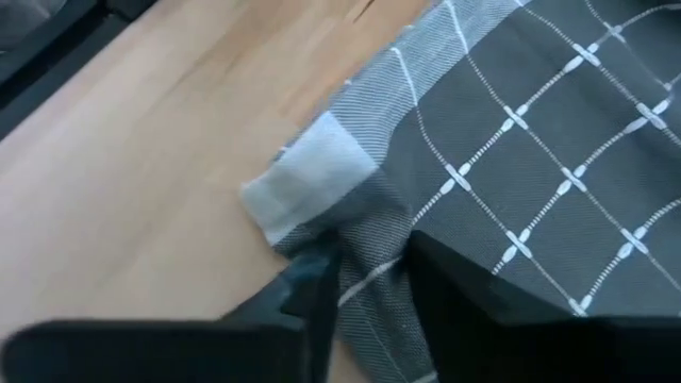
breadth of the pale hem at pixel (309,175) = 2.2 cm
the pale hem at pixel (309,175) maximum length = 3.9 cm
